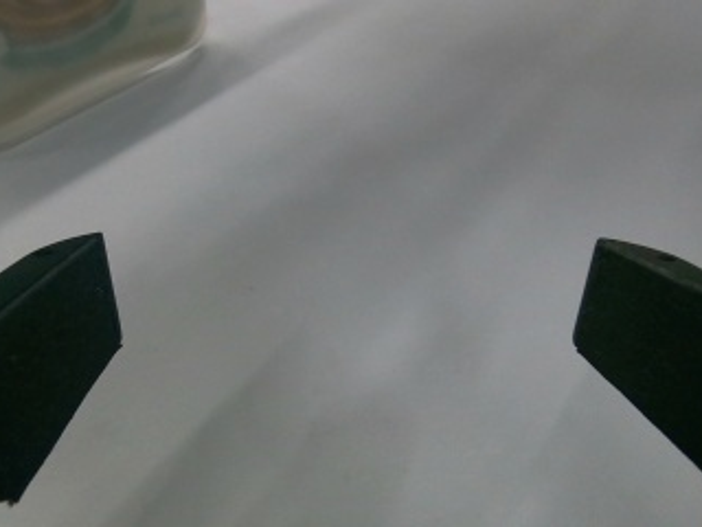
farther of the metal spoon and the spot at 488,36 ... No metal spoon in view.
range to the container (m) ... 0.183
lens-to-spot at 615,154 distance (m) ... 0.198
